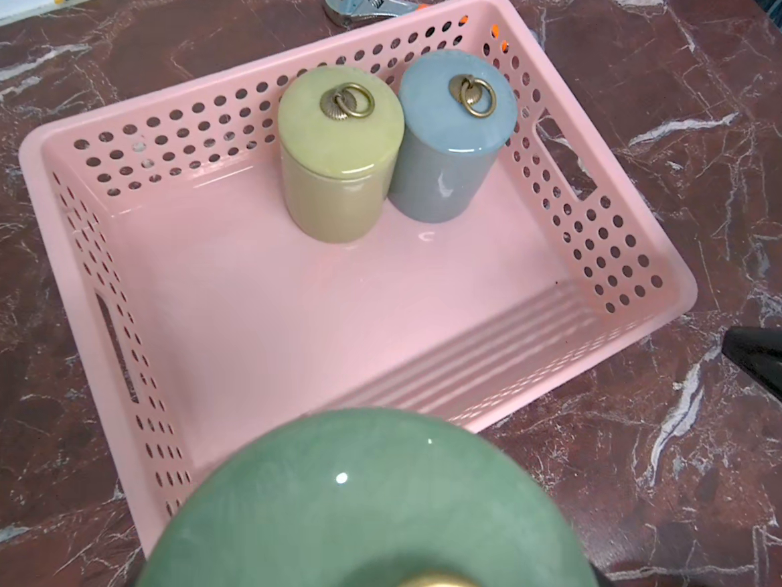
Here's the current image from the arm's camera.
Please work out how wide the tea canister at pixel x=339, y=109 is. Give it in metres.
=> 0.070m wide.
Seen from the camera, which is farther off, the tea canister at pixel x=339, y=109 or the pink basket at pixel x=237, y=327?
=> Farther: the pink basket
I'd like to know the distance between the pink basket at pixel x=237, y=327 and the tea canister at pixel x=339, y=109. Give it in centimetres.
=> I get 15.4cm.
